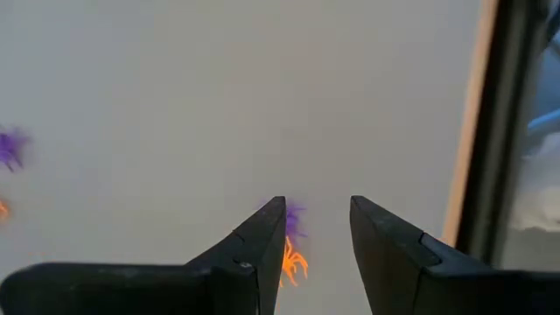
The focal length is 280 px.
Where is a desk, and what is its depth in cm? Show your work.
Location: (219, 104)
Endpoints: (25, 157), (454, 157)
Size in the image = 454 - 25 = 429 px
True size ≈ 28.5 cm
Depth = focal length × true size / size in the image = 280 × 28.5 / 429 = 18.6 cm
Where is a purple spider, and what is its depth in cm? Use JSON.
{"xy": [293, 218], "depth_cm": 18.4}
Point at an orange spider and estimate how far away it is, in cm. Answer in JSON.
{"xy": [291, 262], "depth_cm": 18.7}
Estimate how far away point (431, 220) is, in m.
0.178
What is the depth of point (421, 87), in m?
0.171
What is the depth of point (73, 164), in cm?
19.3
